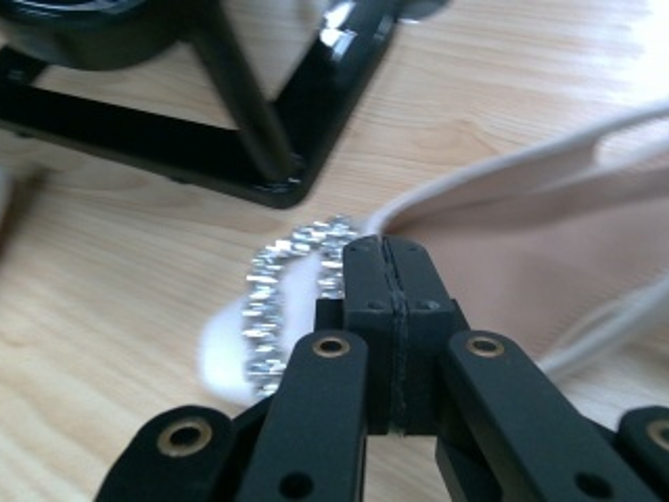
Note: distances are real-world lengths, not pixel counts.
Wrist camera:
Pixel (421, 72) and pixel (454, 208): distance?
The 3D distance between pixel (421, 72) and pixel (454, 208) comes to 92 mm.
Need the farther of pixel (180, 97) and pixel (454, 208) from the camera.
Between pixel (180, 97) and pixel (454, 208), the object deeper in the scene is pixel (180, 97).
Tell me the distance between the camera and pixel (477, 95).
Pixel (477, 95) lies at roughly 211 mm from the camera.
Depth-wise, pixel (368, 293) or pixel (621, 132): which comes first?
Weighing pixel (368, 293) against pixel (621, 132) for camera distance, the nearer is pixel (368, 293).
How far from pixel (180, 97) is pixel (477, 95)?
Taking depth into account, pixel (477, 95) and pixel (180, 97) are 164 mm apart.
